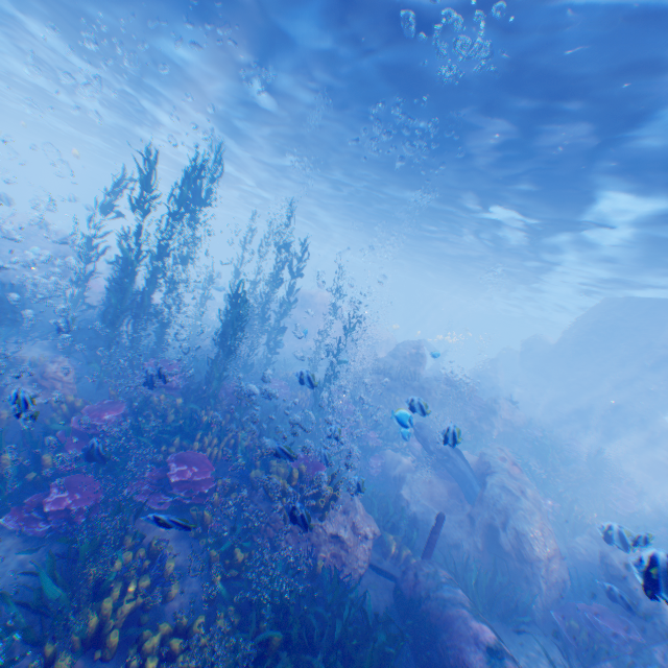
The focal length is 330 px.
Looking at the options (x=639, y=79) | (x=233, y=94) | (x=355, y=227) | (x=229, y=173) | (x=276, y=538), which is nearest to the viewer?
(x=276, y=538)

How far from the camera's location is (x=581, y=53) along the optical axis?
25.2 feet

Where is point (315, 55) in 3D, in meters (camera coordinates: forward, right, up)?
(10.81, -0.59, 9.00)

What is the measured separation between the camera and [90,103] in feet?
77.7

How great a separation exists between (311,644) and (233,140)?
947 inches

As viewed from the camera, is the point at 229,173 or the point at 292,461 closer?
the point at 292,461

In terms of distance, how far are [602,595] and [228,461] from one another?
34.3ft

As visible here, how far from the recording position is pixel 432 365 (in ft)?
102

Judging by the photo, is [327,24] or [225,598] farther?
[327,24]

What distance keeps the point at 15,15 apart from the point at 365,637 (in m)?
26.0

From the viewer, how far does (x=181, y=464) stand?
698 centimetres

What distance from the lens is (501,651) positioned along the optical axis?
511 cm

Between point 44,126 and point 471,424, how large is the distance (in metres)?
52.4

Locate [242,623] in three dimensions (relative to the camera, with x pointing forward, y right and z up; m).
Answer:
(5.50, -1.50, -4.77)

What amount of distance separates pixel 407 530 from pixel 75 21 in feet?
74.8

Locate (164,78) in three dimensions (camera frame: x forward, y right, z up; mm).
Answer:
(16016, -8133, 12237)

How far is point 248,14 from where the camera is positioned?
1002 cm

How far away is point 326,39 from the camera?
32.6 ft

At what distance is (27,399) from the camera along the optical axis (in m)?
4.29

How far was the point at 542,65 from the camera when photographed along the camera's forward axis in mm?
8328

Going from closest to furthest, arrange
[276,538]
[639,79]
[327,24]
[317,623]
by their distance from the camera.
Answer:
[317,623] → [276,538] → [639,79] → [327,24]

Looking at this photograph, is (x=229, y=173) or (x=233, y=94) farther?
(x=229, y=173)

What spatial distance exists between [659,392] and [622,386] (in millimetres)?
2127
